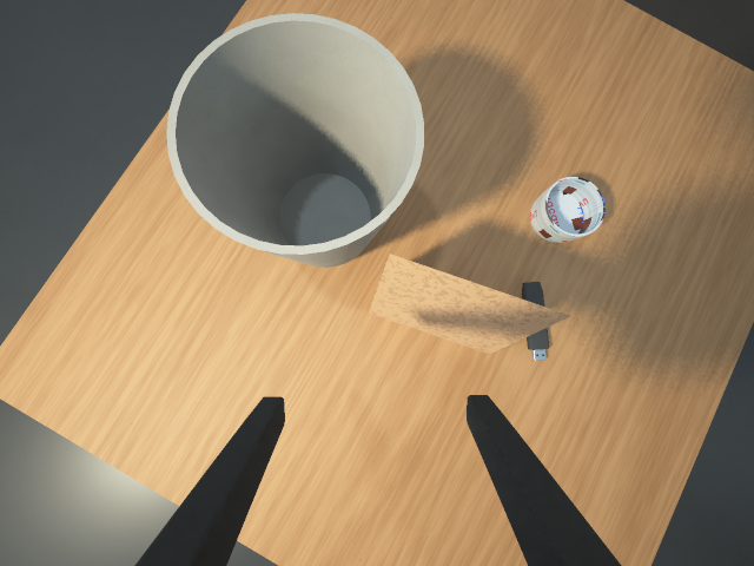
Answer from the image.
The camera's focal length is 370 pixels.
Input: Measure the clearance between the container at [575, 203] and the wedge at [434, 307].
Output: approximately 6.0 cm
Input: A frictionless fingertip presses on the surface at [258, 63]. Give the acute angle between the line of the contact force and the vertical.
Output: approximately 83 deg
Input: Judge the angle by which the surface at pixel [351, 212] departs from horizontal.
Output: approximately 0 deg
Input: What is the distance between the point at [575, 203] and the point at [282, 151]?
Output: approximately 18.5 cm
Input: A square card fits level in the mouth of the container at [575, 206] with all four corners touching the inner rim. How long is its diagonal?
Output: approximately 3.4 cm
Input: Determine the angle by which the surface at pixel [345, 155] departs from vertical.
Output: approximately 7 deg
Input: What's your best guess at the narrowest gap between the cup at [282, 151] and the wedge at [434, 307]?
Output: approximately 1.0 cm
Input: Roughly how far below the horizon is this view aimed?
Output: approximately 82 deg
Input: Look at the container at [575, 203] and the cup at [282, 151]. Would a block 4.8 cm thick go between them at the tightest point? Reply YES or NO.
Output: YES
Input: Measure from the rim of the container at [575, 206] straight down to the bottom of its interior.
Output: approximately 1.8 cm
